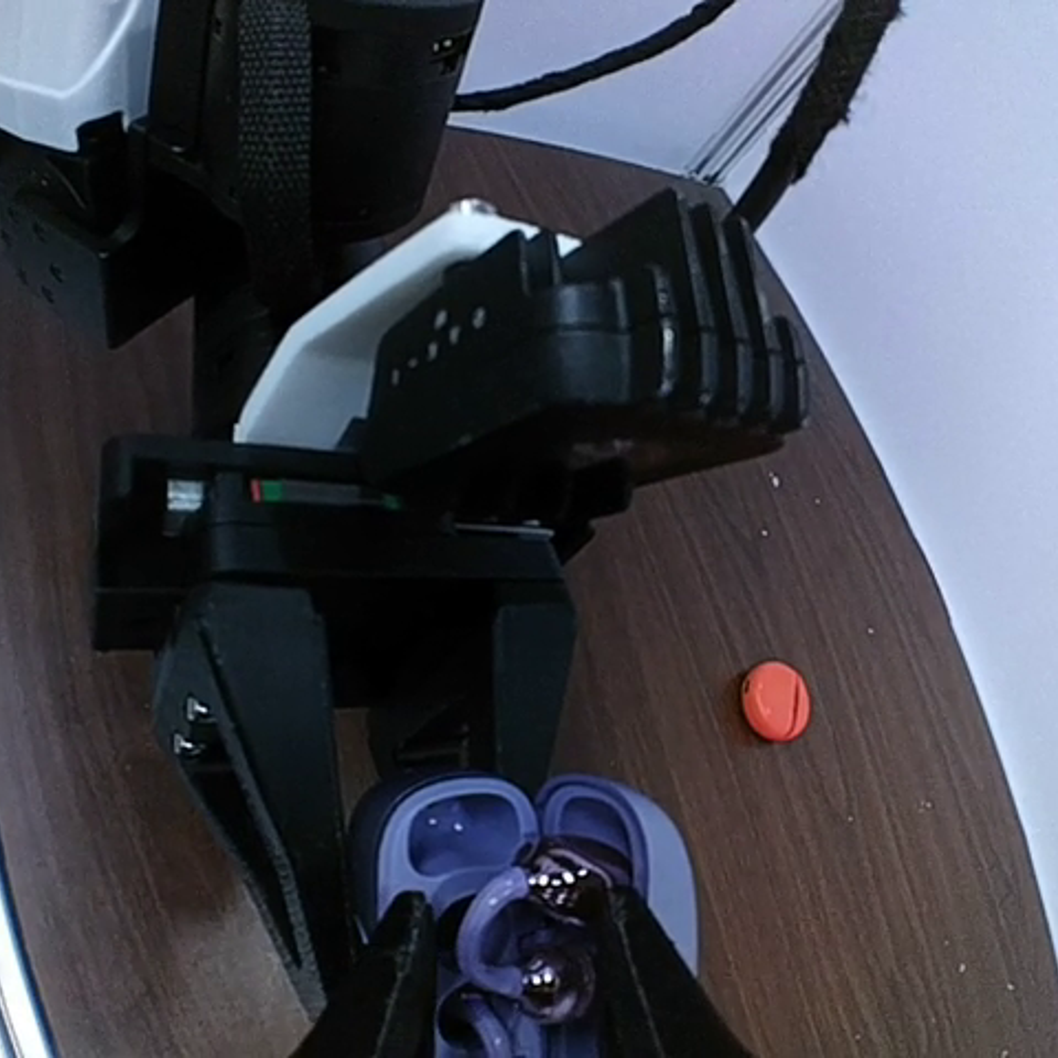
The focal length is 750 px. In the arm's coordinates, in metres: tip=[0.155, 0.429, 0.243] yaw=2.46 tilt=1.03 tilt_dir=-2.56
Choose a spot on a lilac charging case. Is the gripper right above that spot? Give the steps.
Lilac charging case: at (437, 836)
Going straight down, the gripper lands at: (270, 918)
Error right in the picture ≈ -0.006 m (measured in the arm's xy plane; from this camera angle, the point appears right of the landing spot)
Error up in the picture ≈ 0.014 m
Picture right, in the arm's axes = (cos(yaw), sin(yaw)) = (cos(2.46), sin(2.46)) = (-0.777, 0.630)
Picture up, in the arm's axes = (-sin(yaw), cos(yaw)) = (-0.630, -0.777)
Move = error right · picture right + error up · picture up = -0.006 · (-0.777, 0.630) + 0.014 · (-0.630, -0.777) = (-0.004, -0.015) m
New position = tip + move = (0.155, 0.429) + (-0.004, -0.015) = (0.151, 0.414) m
Distance to move = √((-0.004)² + (-0.015)²) = 0.016 m
Lined up (within 0.02 m)? 0.016 < 0.02, so yes
